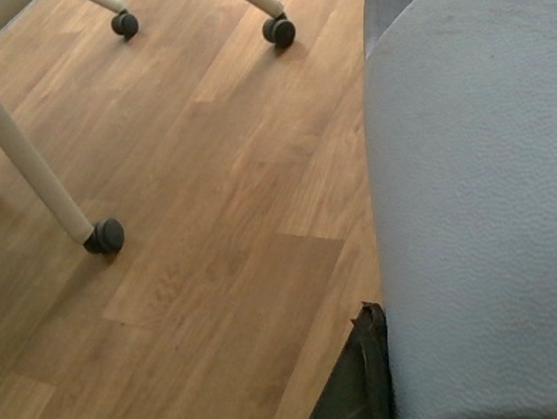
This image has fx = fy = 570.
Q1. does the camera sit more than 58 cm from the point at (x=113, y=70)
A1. yes

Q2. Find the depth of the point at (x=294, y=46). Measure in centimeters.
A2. It's roughly 98.5 cm from the lens.

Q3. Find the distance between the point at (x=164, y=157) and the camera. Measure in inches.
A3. It's roughly 37.9 in from the lens.

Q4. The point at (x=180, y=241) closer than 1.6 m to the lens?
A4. yes

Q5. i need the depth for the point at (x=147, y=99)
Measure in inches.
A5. 43.1 in, roughly.

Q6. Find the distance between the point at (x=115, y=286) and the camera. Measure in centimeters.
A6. Its depth is about 83.3 cm.

